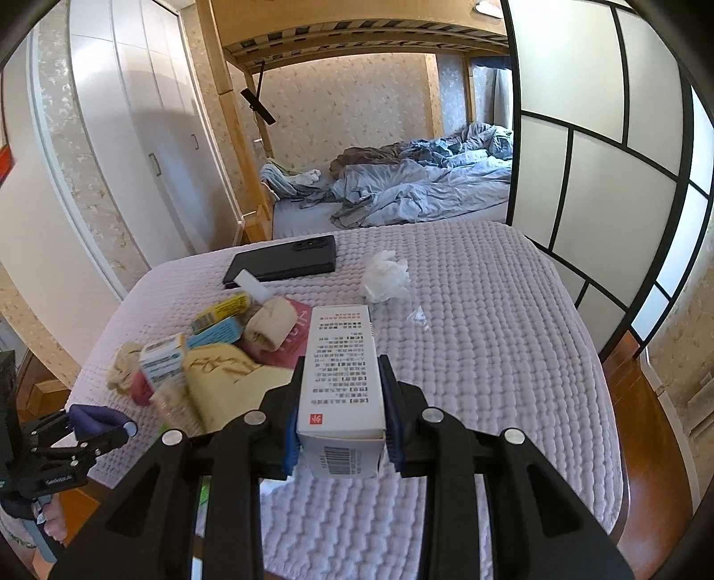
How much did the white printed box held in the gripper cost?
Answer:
The photo can't show what the box cost.
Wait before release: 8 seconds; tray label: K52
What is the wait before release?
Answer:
8 seconds
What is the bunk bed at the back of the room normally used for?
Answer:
Sleeping
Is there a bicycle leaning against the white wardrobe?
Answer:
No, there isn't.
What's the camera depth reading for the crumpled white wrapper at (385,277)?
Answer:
27.2 cm.
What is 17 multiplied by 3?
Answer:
17 multiplied by 3 is 51.
